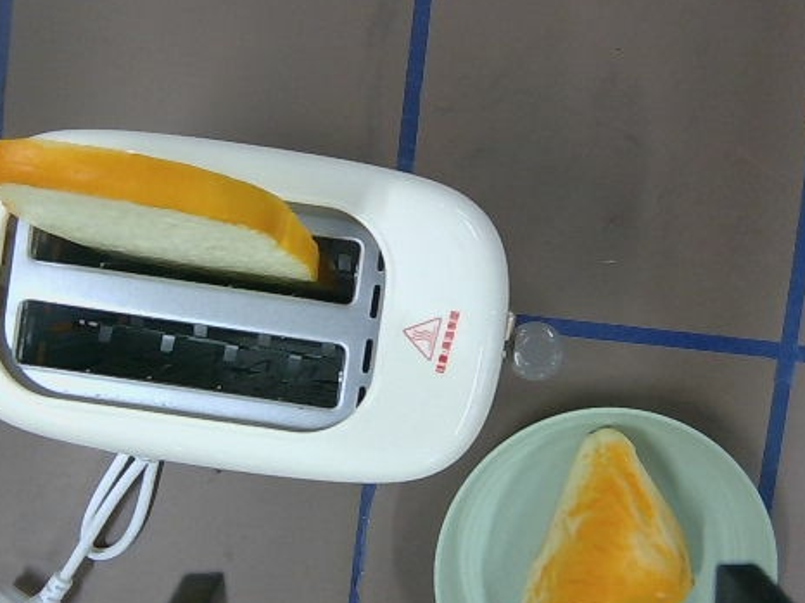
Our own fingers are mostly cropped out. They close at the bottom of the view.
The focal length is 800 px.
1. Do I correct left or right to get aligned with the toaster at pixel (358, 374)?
left
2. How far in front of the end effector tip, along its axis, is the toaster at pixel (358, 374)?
Estimated 16 cm.
